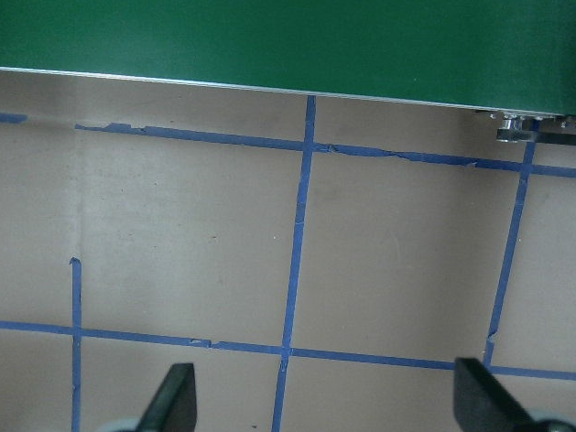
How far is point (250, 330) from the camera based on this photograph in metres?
0.501

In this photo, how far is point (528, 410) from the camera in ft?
1.694

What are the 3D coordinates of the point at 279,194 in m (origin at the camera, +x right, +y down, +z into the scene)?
(-0.009, -0.024, 0.470)

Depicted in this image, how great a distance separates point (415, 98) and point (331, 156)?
0.114 meters

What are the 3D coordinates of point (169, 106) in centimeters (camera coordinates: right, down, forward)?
(-12.5, -11.6, 45.3)

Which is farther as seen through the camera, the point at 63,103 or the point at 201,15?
the point at 63,103

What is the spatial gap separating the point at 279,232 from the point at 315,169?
81mm

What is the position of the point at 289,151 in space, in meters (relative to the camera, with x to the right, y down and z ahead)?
(0.002, -0.070, 0.461)

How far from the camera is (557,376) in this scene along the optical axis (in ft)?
1.666

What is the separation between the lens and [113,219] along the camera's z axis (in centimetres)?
47.7

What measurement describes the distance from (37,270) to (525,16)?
1.840 feet

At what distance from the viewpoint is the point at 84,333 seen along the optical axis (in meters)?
0.505

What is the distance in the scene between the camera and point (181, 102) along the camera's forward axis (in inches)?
17.80

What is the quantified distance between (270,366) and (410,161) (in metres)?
0.288

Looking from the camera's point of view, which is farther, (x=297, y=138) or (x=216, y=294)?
(x=216, y=294)

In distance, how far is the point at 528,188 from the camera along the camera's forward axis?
18.32 inches

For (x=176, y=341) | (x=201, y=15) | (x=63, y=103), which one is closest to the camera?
(x=201, y=15)

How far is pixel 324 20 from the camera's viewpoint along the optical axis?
369 mm

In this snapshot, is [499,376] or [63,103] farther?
[499,376]

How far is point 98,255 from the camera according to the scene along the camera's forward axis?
486mm

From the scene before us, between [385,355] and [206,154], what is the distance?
31.3 centimetres

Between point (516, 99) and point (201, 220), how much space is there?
33.4 centimetres

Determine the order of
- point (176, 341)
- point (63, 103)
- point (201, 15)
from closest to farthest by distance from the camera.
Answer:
1. point (201, 15)
2. point (63, 103)
3. point (176, 341)
